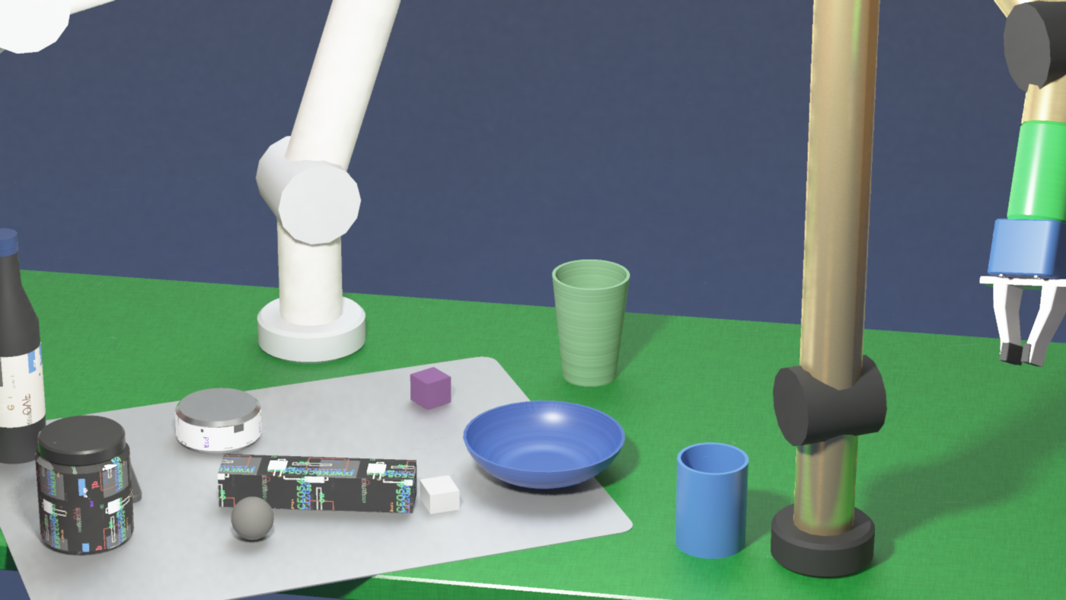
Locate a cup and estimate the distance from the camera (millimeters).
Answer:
(590, 319), 2991 millimeters

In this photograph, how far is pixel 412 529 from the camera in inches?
107.78

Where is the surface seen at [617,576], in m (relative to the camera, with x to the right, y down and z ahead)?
(0.077, 0.252, 2.659)

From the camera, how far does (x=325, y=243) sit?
10.013ft

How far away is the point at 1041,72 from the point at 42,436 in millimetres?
979

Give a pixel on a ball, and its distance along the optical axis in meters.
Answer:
(252,518), 2.695 meters

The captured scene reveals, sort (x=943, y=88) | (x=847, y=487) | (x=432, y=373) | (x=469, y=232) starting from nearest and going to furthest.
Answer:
(x=847, y=487) < (x=432, y=373) < (x=469, y=232) < (x=943, y=88)

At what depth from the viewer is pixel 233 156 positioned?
5.912 metres

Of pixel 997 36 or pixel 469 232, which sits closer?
pixel 469 232

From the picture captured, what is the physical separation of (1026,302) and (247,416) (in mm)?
2648

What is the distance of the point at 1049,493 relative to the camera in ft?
9.238

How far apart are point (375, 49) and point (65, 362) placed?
0.472m

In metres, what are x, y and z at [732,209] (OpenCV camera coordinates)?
(0.386, -0.175, 5.660)

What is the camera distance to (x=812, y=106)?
8.269 feet

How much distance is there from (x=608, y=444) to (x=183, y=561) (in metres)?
0.444

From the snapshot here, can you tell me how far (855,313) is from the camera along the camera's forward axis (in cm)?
257.8

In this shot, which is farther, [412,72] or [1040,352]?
[412,72]

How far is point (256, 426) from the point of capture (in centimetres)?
289.5

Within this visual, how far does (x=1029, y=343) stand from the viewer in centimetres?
228.1
